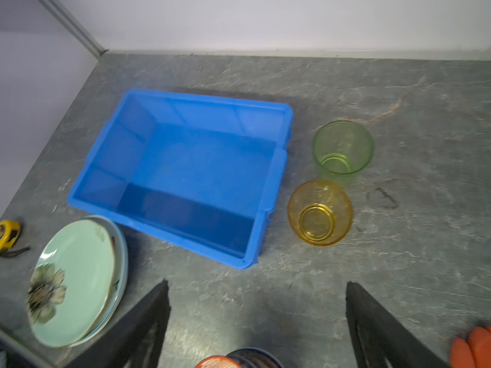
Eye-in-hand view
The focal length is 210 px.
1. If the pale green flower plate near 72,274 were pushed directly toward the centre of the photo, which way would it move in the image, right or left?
Right
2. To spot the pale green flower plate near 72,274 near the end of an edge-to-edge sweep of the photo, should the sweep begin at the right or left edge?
Right
